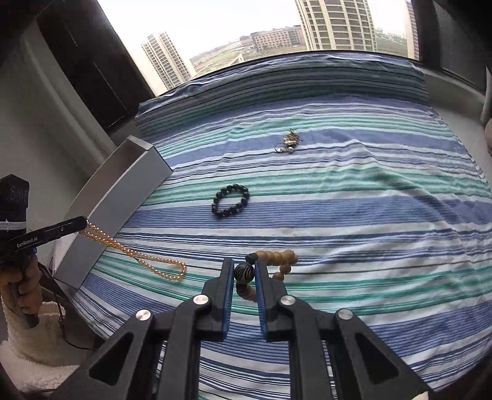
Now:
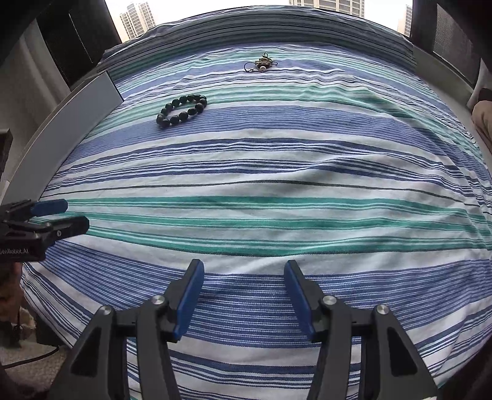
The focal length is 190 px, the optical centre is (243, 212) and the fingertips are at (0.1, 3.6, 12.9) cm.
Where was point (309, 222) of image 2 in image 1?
[315, 299]
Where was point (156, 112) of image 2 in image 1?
[208, 196]
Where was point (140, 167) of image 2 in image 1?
[207, 252]
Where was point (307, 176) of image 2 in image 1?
[317, 269]
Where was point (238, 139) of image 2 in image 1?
[275, 237]
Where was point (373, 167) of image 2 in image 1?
[366, 254]
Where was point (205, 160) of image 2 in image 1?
[253, 253]
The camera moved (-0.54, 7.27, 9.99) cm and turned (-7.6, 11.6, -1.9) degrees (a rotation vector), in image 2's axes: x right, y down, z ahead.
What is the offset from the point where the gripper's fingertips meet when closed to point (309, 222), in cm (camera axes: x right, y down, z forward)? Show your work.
In image 1: (315, 299)
Lens distortion: too large to triangulate
Depth by eye ≈ 13.0 cm
Right of the camera ≈ 4.7 cm
Down from the camera ≈ 0.7 cm
Offset = (right, down, depth) - fingertips = (4.7, 0.7, 13.0) - (0.1, 3.6, 12.9) = (4.6, -2.9, 0.1) cm
Is that point where the fingertips would close? no
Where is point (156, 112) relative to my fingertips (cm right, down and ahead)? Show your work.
In image 1: (208, 196)
Lens distortion: too large to triangulate
Depth by eye ≈ 24.1 cm
Right of the camera ≈ -13.6 cm
Down from the camera ≈ -15.6 cm
Offset = (right, down, depth) - fingertips = (-13.6, -15.6, 24.1) - (0.1, 3.6, 12.9) = (-13.7, -19.2, 11.2) cm
Is that point where the fingertips would close? no
